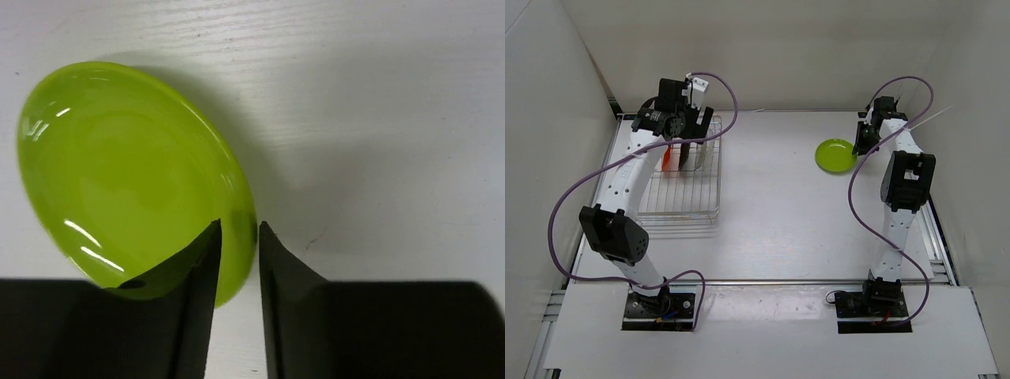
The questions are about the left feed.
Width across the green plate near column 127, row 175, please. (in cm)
15.9 cm
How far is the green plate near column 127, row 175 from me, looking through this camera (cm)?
18.2 cm
